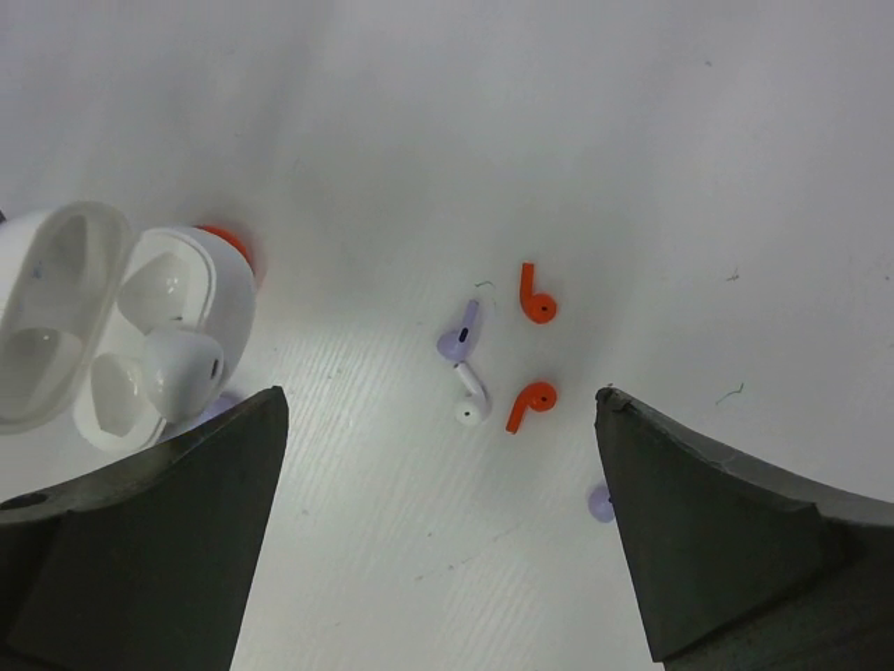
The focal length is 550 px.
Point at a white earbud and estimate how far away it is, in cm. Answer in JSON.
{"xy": [472, 408], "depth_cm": 28.5}
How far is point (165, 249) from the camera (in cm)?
10.4
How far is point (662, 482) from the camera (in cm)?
10.4
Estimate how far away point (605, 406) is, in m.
0.142
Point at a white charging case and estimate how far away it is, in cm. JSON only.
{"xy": [88, 283], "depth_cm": 10.3}
